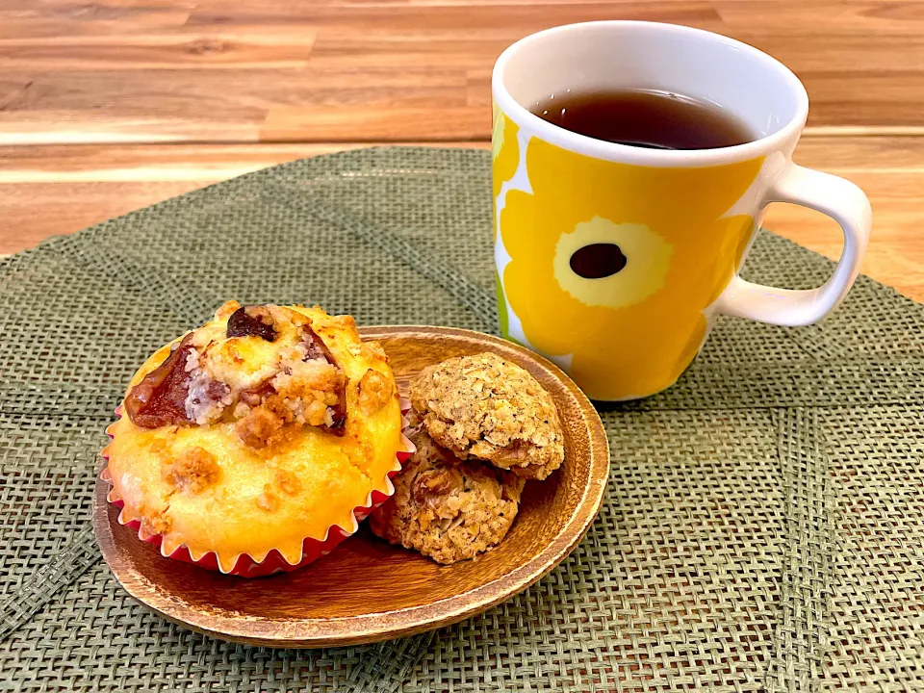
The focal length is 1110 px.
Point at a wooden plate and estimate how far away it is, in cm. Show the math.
Location: (374, 566)
Opposite edges: (166, 616), (605, 454)
Span in pixels = sqrt((605 - 166)^2 + (616 - 454)^2) = 468 px
True span: about 12.3 cm
Depth = focal length * true span / span in pixels = 1110 * 12.3 / 468 = 29.2 cm
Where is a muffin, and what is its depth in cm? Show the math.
Location: (256, 440)
Opposite edges: (120, 503), (392, 376)
Span in pixels = sqrt((392 - 120)^2 + (503 - 376)^2) = 300 px
True span: about 7.7 cm
Depth = focal length * true span / span in pixels = 1110 * 7.7 / 300 = 28.5 cm
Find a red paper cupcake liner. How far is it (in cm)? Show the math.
Location: (273, 554)
Opposite edges: (138, 537), (392, 494)
Span in pixels = sqrt((392 - 138)^2 + (537 - 494)^2) = 258 px
True span: about 6.7 cm
Depth = focal length * true span / span in pixels = 1110 * 6.7 / 258 = 28.8 cm
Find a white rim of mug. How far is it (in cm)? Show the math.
Location: (641, 152)
Opposite edges: (494, 94), (806, 117)
Span in pixels = sqrt((806 - 494)^2 + (117 - 94)^2) = 313 px
True span: about 8.3 cm
Depth = focal length * true span / span in pixels = 1110 * 8.3 / 313 = 29.4 cm
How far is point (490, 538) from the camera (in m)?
0.30
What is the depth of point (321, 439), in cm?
29.2
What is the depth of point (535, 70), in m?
0.34
